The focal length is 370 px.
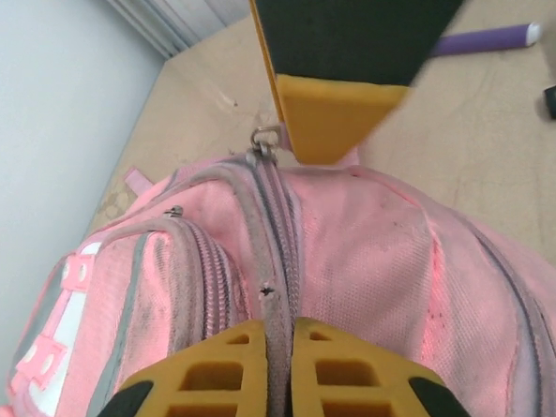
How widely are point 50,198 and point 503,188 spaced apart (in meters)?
0.617

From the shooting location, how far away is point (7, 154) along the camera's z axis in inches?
21.17

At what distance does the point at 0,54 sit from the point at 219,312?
2.158 ft

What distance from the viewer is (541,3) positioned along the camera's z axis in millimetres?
289

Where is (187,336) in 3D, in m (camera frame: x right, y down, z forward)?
(-0.024, 0.035, 0.099)

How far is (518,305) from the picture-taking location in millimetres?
103

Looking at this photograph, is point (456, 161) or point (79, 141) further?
point (79, 141)

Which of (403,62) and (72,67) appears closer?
(403,62)

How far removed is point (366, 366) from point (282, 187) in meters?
0.058

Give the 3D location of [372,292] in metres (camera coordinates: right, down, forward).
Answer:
(0.026, 0.023, 0.099)

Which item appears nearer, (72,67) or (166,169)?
(166,169)

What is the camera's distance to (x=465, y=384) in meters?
0.094

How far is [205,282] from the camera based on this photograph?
4.10 inches

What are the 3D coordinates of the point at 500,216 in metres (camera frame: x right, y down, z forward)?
(0.141, 0.005, 0.231)

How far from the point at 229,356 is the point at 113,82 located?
0.756m

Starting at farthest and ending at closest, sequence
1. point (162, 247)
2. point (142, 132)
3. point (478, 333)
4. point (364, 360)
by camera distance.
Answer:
point (142, 132)
point (162, 247)
point (478, 333)
point (364, 360)

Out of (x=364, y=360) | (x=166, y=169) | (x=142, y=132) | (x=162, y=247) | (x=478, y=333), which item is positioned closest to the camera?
(x=364, y=360)

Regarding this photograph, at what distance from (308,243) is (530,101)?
9.56 inches

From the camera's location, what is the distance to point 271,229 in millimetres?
102

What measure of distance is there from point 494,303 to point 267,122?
0.354 metres

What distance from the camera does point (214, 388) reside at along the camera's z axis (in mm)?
74

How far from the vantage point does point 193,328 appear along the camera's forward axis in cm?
9.9

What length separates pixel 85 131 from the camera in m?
0.644
